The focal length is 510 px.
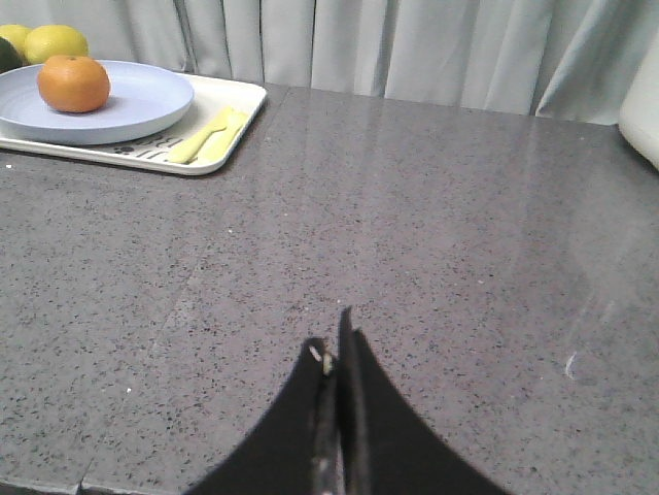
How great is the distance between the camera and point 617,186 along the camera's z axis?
1.925 feet

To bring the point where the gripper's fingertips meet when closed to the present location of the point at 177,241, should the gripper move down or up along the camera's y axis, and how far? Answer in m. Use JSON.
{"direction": "up", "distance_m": 0.027}

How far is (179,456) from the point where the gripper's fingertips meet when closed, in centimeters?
18.7

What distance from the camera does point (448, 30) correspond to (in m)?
0.712

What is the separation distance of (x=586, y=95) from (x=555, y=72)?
0.066 metres

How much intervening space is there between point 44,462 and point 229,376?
0.101m

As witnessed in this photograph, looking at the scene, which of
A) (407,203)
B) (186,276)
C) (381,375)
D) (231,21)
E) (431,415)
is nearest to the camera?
(381,375)

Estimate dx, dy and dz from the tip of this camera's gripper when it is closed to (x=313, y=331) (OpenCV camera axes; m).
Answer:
(-0.012, 0.034, 0.231)

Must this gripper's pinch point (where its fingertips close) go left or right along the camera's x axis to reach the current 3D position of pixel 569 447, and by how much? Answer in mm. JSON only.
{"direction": "right", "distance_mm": 136}

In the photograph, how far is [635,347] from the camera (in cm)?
36.6

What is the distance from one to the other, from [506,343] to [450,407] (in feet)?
0.251

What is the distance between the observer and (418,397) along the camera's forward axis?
0.310 meters

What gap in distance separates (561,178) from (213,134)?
40.4cm

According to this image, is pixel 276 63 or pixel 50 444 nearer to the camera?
pixel 50 444

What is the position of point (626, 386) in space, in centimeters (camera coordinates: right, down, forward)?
(19.6, 9.8, 33.4)

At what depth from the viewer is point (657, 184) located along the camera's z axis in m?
0.603

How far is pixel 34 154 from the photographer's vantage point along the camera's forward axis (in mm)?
513

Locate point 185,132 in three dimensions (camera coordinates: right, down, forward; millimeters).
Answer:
(-162, -119, 588)

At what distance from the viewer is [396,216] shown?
485 mm

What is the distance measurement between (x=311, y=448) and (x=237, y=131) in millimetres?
550

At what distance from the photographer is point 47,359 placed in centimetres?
30.7

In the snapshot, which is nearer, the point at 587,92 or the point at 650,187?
the point at 650,187

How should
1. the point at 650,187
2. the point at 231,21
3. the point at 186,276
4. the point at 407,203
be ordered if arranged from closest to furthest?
the point at 186,276
the point at 407,203
the point at 650,187
the point at 231,21

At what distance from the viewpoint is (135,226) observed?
1.393 feet

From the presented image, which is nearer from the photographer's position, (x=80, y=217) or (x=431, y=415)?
(x=431, y=415)

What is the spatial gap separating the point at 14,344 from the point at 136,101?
0.417m

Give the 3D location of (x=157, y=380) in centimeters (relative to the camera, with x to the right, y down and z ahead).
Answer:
(-10.0, 8.5, 30.2)
